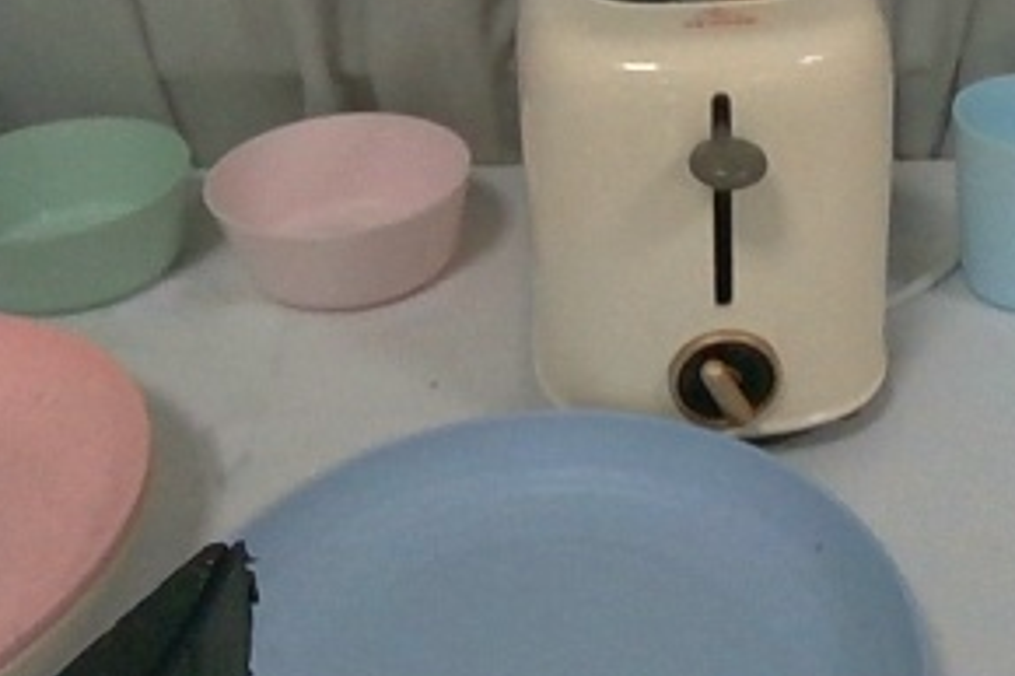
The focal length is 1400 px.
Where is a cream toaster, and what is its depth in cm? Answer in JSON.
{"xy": [705, 127], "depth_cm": 44.4}
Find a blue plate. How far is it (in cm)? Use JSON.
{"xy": [589, 670], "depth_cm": 42.6}
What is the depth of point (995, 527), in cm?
48.4
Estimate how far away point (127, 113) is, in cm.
69.8
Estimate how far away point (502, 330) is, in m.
0.59
